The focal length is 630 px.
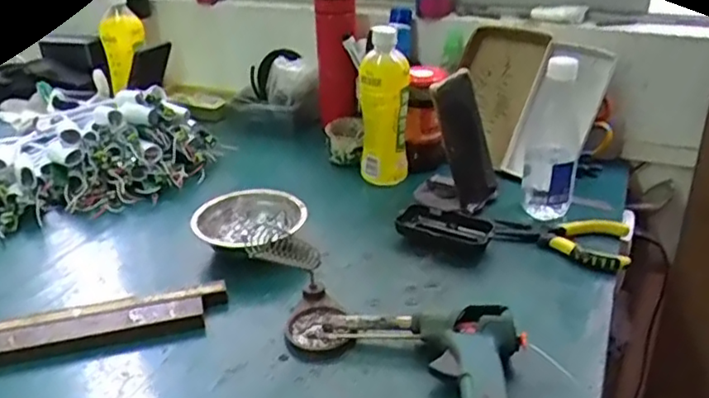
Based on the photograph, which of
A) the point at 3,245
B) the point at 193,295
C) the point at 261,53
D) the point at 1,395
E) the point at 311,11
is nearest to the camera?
the point at 1,395

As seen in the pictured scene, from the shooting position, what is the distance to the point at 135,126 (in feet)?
2.86

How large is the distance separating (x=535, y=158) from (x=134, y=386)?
46.5 cm

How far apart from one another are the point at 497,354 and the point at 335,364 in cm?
14.0

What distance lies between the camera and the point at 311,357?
56.6cm

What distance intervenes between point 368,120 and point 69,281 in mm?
392

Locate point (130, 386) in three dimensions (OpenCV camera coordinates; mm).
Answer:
(-189, 159, 535)

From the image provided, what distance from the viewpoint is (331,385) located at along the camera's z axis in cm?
53.0

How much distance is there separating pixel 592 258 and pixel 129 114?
2.028 feet

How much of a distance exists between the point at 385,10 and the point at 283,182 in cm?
28.9

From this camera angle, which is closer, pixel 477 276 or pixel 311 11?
pixel 477 276

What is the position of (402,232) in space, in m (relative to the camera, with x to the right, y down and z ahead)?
(0.054, 0.038, 0.715)

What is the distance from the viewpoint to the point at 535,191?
724mm

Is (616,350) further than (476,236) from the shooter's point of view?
Yes

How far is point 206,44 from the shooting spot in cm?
107.6

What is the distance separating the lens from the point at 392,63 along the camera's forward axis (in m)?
0.75

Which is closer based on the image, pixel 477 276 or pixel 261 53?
pixel 477 276

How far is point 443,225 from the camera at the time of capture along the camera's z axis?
2.320 ft

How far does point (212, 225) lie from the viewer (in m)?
0.73

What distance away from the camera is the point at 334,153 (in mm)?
874

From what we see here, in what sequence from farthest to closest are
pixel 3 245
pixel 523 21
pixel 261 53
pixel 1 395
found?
pixel 261 53
pixel 523 21
pixel 3 245
pixel 1 395

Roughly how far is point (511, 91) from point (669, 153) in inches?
8.41

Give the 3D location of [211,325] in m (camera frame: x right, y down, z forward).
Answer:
(-0.140, 0.125, 0.623)
